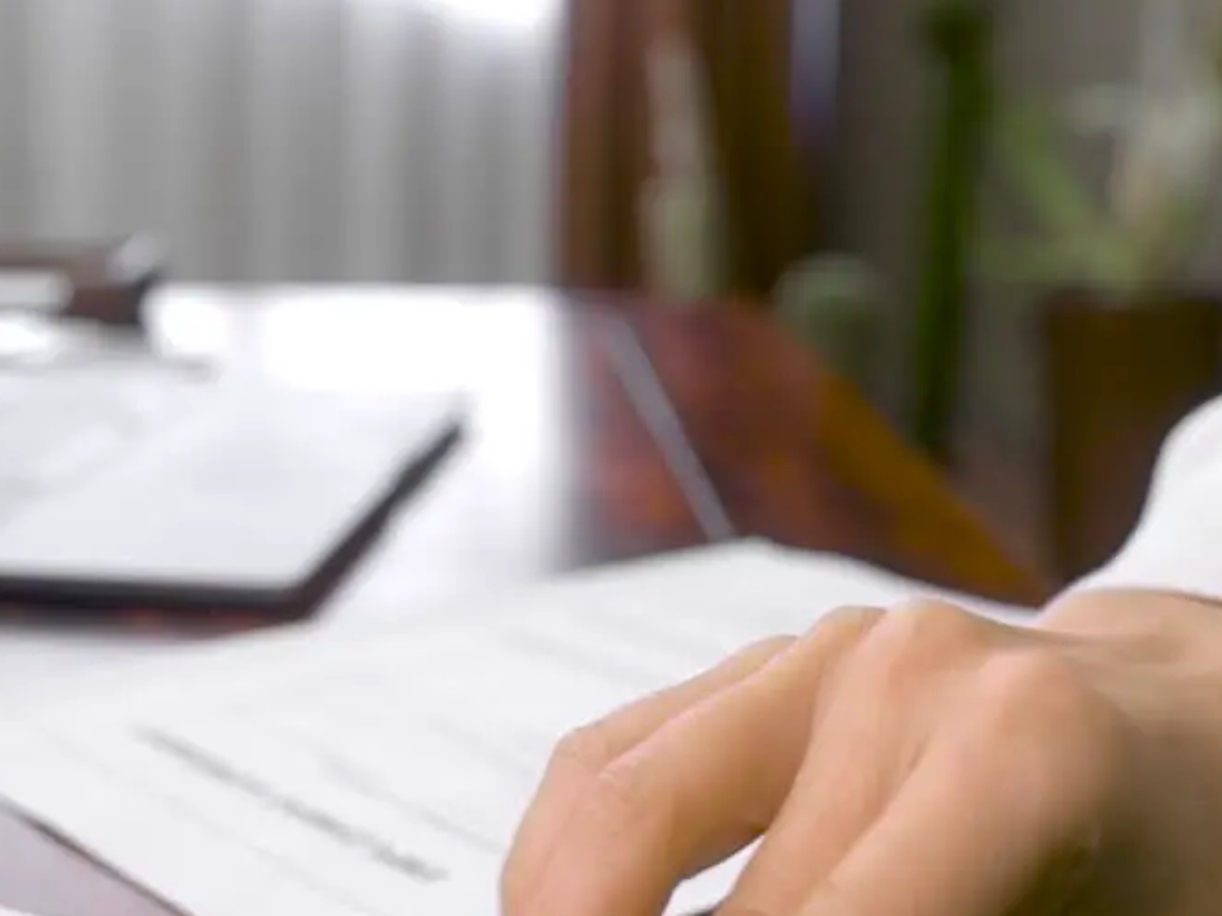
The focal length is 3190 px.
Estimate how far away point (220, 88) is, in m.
2.807
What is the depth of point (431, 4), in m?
2.788
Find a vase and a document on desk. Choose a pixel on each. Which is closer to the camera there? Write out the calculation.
Vase: pixel (1118, 407), depth ≈ 233.1 cm
Document on desk: pixel (378, 752), depth ≈ 70.8 cm
Depths: 70.8 < 233.1
Closer to the camera: document on desk
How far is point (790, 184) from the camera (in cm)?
286.1
